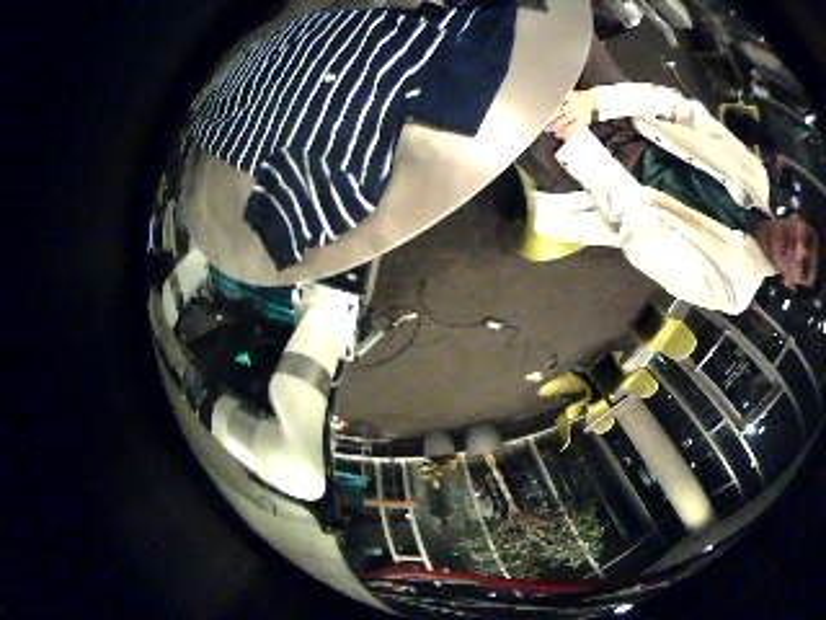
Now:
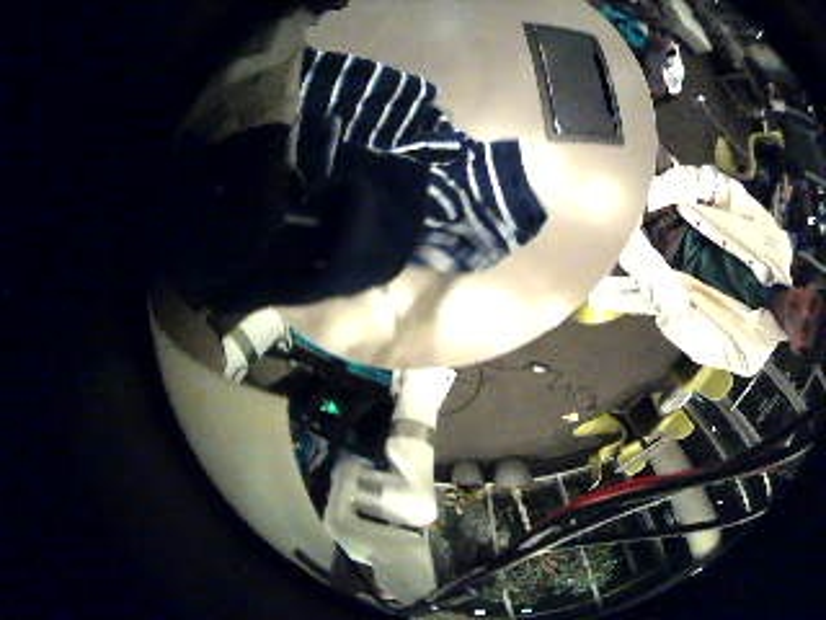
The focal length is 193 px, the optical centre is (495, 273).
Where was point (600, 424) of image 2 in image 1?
[564, 384]
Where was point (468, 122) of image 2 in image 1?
out of view
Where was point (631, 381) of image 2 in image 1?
[591, 338]
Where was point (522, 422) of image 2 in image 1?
[484, 383]
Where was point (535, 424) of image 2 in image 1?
[497, 385]
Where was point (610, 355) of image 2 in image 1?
[568, 309]
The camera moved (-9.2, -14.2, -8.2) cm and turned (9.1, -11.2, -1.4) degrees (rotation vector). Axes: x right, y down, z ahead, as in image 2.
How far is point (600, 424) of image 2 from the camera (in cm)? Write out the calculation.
In image 1: (564, 384)
Lens distortion: too large to triangulate
Depth by eye ≈ 175.5 cm
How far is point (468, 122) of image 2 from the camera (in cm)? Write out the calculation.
In image 1: out of view, so can't triangulate
Depth by eye ≈ 21.1 cm
